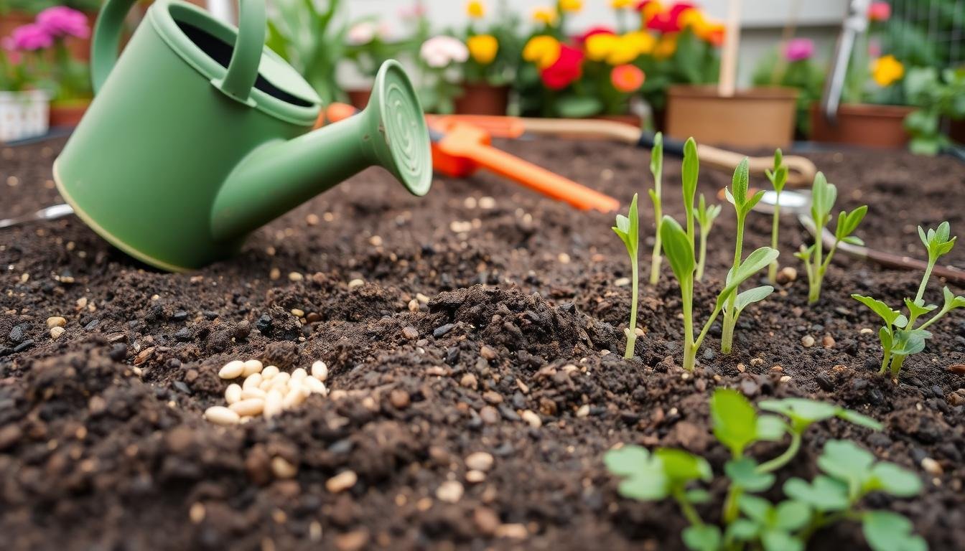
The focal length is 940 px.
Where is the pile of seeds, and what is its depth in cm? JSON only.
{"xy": [264, 390], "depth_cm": 51.0}
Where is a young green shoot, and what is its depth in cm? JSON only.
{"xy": [754, 293], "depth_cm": 52.3}
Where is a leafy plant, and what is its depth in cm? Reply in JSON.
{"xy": [689, 262], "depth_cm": 48.3}
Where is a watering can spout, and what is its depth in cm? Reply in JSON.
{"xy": [329, 159], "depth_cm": 61.7}
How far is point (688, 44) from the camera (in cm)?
140.9
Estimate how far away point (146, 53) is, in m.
0.63
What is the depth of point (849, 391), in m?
0.51
